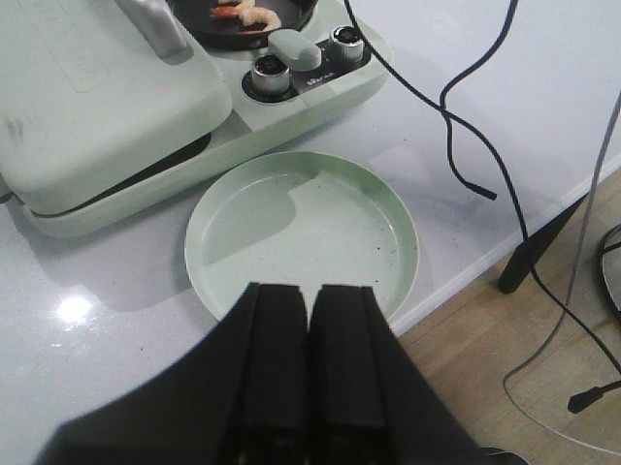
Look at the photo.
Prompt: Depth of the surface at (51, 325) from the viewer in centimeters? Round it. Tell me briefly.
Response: Maybe 35 centimeters.

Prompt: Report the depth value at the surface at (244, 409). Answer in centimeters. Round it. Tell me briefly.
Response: Roughly 7 centimeters.

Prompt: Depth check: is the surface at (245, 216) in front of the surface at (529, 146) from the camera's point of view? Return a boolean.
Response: True

